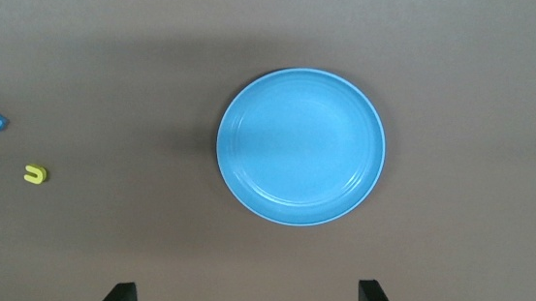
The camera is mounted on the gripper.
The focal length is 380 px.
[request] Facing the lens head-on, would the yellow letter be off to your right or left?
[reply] right
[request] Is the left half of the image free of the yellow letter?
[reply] no
